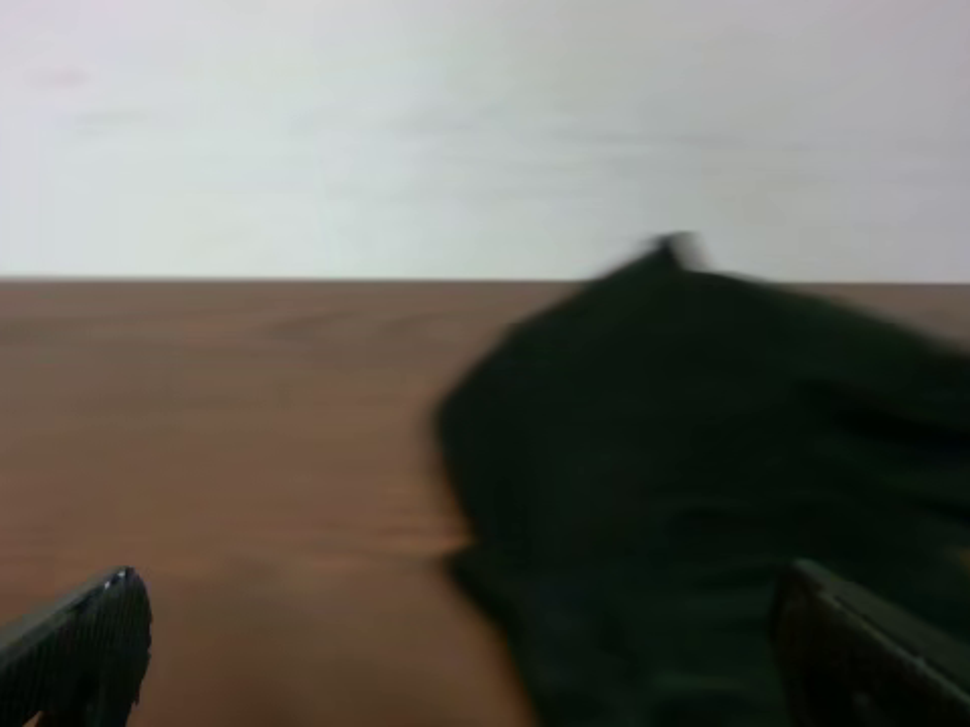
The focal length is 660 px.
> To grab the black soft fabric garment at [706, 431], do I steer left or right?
Right
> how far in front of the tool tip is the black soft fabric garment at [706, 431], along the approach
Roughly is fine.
0.29 meters
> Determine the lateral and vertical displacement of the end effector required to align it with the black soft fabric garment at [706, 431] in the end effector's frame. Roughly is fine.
0.17 meters to the right, 0.15 meters down
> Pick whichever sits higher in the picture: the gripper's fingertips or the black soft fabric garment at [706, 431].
The black soft fabric garment at [706, 431]
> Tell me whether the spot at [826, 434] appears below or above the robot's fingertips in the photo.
Above
